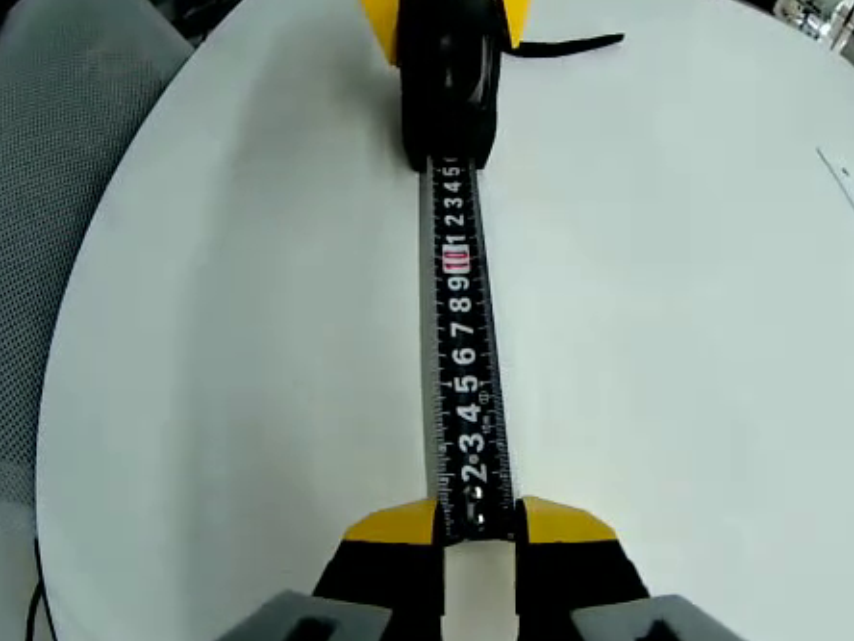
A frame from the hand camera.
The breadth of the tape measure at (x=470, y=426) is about 2.1 cm.
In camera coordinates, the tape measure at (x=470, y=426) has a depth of 12.3 cm.
